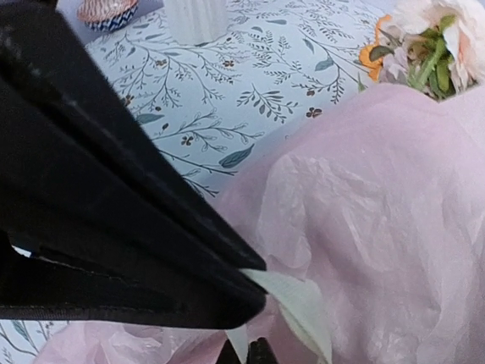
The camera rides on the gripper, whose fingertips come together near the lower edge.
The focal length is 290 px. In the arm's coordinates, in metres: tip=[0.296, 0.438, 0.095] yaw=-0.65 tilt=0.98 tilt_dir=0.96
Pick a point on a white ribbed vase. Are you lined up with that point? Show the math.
White ribbed vase: pixel (198, 21)
Spot straight below the gripper: (245, 348)
Gap right in the picture: about -0.054 m
Gap up in the picture: about 0.355 m
Picture right, in the arm's axes = (cos(yaw), sin(yaw)) = (cos(-0.65), sin(-0.65)) = (0.796, -0.605)
Picture up, in the arm's axes = (-sin(yaw), cos(yaw)) = (0.605, 0.796)
Move = gap right * picture right + gap up * picture up = -0.054 * (0.796, -0.605) + 0.355 * (0.605, 0.796) = (0.172, 0.315) m
New position = tip + move = (0.296, 0.438) + (0.172, 0.315) = (0.468, 0.753) m
Distance to move = sqrt(0.172^2 + 0.315^2) = 0.359 m
Lined up (within 0.02 m)? 0.359 >= 0.02, so no
